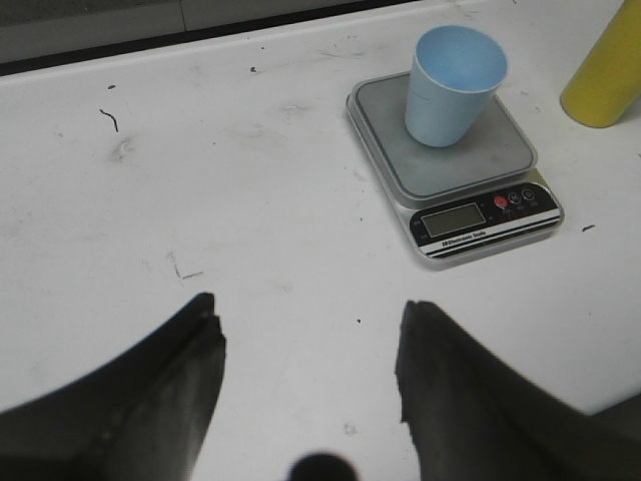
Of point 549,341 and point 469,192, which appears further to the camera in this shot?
point 469,192

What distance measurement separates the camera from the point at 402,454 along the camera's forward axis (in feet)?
1.151

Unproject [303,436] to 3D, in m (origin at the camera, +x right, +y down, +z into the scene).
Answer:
(-0.012, 0.156, 0.353)

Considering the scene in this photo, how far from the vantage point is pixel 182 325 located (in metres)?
0.101

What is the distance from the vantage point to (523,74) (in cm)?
56.4

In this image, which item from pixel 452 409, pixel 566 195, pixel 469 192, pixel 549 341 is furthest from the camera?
pixel 566 195

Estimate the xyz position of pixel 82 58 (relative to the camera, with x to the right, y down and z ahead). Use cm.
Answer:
(-25.4, -17.0, 52.8)

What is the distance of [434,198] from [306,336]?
0.159 metres

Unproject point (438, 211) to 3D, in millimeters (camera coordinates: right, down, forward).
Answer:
(103, -6, 432)

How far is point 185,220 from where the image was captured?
436 mm

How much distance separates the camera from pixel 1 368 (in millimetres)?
362

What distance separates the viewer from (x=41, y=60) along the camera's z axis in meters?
0.521

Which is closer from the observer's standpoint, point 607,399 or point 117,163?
point 607,399

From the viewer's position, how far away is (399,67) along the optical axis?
0.556 meters

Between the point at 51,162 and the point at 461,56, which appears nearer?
the point at 461,56

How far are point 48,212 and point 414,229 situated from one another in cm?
31.7

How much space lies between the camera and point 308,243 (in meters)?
0.433

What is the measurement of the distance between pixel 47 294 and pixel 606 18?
700mm

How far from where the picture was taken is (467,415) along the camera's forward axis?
8.5cm

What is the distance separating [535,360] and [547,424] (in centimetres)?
36.1

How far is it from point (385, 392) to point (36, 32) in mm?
472

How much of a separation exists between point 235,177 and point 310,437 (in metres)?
0.235

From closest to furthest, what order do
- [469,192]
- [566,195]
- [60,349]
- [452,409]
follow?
[452,409] → [60,349] → [469,192] → [566,195]
